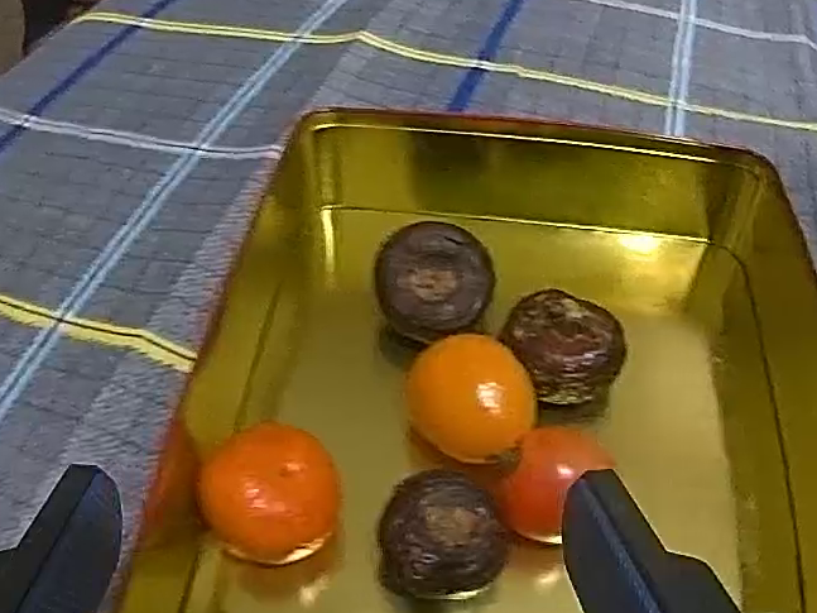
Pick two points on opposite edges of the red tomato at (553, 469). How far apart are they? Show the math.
Actual size ≈ 3.2 cm
Edges: (511, 528), (582, 431)
Apparent size = sqrt((582 - 511)^2 + (528 - 431)^2) = 120 px
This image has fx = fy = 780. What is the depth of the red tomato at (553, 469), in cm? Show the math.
Depth = focal length * actual size / apparent size = 780 * 3.2 / 120 = 20.8 cm
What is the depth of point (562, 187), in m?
0.278
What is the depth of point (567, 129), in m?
0.261
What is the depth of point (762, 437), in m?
0.221
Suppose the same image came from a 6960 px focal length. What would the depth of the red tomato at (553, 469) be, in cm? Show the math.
Depth = focal length * actual size / apparent size = 6960 * 3.2 / 120 = 185.6 cm
